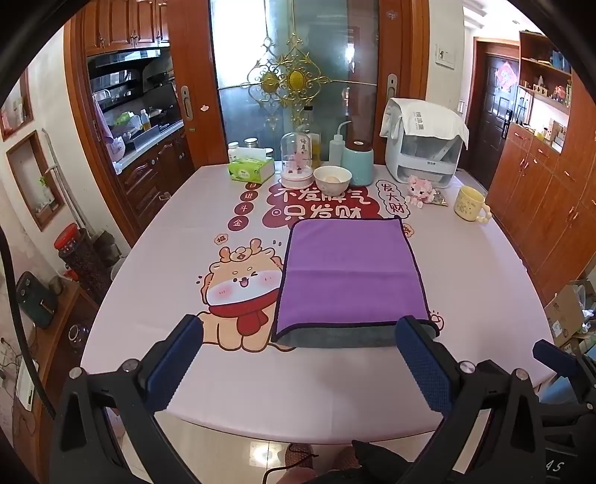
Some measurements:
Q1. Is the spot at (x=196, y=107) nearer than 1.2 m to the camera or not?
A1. Yes.

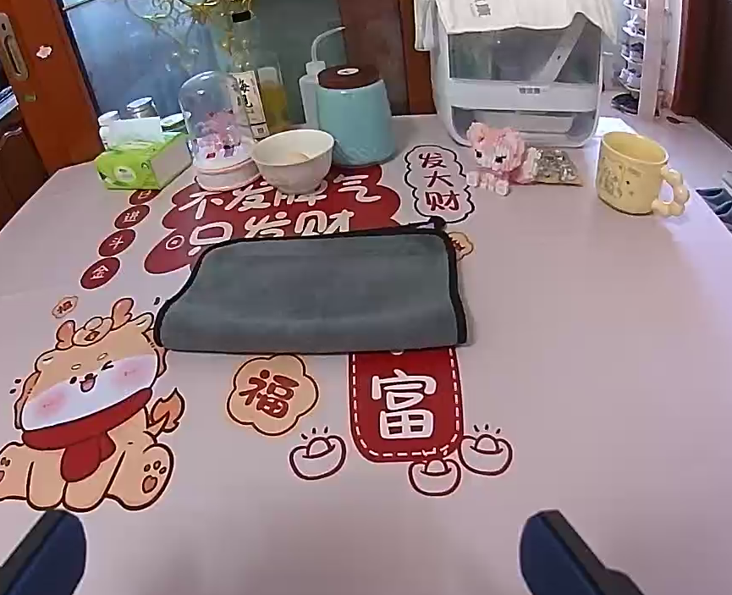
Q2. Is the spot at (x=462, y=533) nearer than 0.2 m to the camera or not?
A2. No.

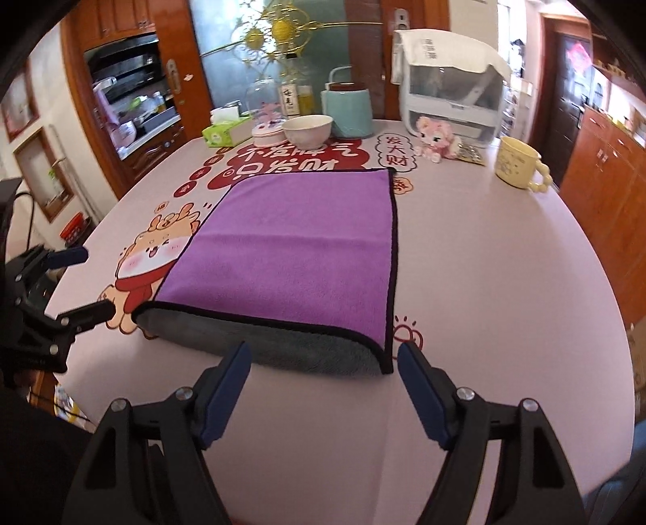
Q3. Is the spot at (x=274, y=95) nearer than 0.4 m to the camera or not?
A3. No.

